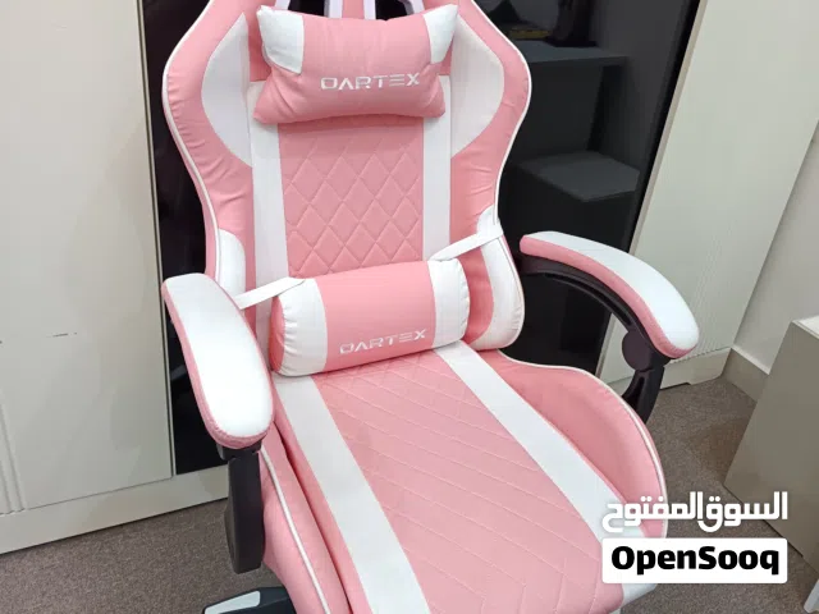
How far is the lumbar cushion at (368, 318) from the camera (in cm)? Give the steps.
Endpoints: (269, 335), (469, 295)
Real size ≈ 31.3 cm
Apparent size = √((469 − 269)² + (335 − 295)²) = 204 px
Focal length ≈ 760 px
Distance from the camera = focal length × real size / apparent size = 760 × 31.3 / 204 = 116.6 cm
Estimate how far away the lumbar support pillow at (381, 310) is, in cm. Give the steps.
Endpoints: (270, 335), (469, 295)
Real size ≈ 31.3 cm
Apparent size = √((469 − 270)² + (335 − 295)²) = 203 px
Distance from the camera = focal length × real size / apparent size = 760 × 31.3 / 203 = 117.2 cm
